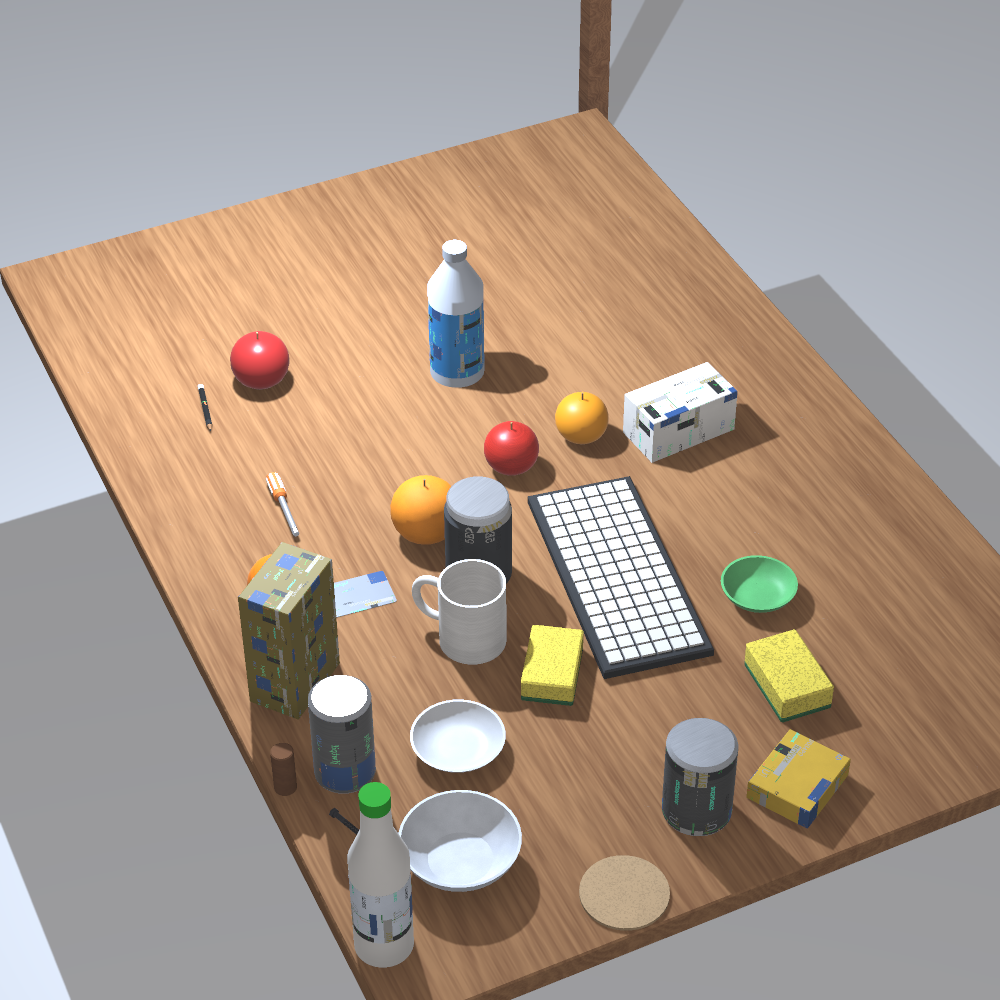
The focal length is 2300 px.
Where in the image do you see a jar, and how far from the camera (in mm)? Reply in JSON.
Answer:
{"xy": [479, 523], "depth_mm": 2587}

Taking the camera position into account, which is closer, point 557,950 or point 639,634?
point 557,950

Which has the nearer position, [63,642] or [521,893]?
[521,893]

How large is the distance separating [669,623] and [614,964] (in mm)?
741

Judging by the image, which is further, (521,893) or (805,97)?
(805,97)

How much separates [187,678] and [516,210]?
90.9 cm

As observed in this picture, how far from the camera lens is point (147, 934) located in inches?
125.89

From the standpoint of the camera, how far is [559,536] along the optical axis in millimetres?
2714

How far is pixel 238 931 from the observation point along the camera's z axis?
320.1 cm

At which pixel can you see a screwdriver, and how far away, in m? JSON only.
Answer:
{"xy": [281, 497], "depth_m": 2.772}

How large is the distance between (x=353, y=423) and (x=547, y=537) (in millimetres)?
327

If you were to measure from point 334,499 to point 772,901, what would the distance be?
92.7cm

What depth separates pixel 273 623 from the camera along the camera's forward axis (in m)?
2.44

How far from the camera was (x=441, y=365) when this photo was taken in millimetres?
2922

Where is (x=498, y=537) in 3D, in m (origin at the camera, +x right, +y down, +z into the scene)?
(-0.002, 0.042, 2.608)

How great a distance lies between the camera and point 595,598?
263.9 cm

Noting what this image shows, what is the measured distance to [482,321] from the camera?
2897mm

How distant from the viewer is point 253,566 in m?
2.63

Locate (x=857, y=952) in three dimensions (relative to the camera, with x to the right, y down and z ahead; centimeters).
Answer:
(49.2, 62.3, 317.0)
